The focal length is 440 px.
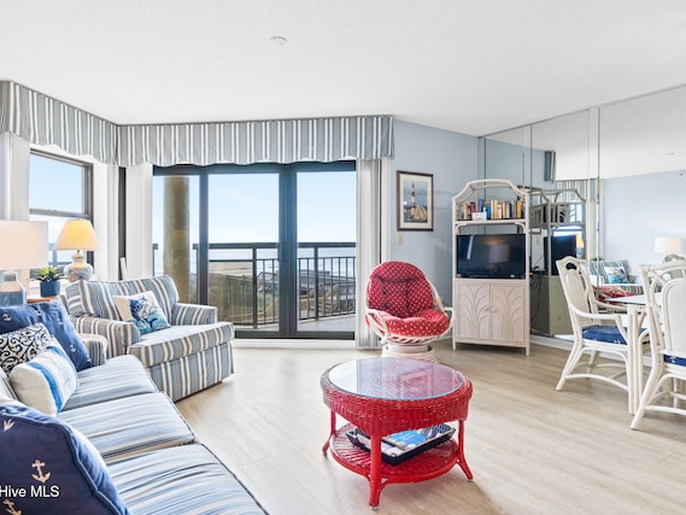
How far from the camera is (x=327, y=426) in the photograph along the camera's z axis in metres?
2.70

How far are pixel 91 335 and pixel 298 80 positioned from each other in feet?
7.94

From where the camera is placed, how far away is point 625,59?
3254 millimetres

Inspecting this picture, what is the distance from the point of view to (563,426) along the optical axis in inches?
106

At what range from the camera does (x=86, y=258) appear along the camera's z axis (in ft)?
15.5

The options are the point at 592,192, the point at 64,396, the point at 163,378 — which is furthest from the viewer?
the point at 592,192

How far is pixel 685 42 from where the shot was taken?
2.99 meters

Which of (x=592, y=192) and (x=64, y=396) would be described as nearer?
(x=64, y=396)

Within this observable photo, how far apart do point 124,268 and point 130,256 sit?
0.48 ft

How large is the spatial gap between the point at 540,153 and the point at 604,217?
0.99 m

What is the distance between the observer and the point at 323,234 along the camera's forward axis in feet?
16.1

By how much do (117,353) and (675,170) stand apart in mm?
4774

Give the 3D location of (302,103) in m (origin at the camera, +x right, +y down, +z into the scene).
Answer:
(-0.39, -1.45, 4.12)

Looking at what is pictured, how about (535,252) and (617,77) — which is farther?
(535,252)

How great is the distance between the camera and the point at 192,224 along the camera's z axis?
5.00 metres

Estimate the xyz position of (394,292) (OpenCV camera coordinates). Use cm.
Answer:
(49, 33, 415)

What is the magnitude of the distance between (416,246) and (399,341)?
63.4 inches

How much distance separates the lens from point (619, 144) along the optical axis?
4344 millimetres

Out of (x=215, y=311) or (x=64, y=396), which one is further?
(x=215, y=311)

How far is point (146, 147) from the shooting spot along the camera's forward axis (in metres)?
4.76

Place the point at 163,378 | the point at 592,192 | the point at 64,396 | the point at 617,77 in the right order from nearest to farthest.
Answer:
the point at 64,396, the point at 163,378, the point at 617,77, the point at 592,192

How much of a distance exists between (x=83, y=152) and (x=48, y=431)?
14.0 feet

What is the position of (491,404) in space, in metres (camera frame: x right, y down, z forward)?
(1.02, 1.02, 3.06)
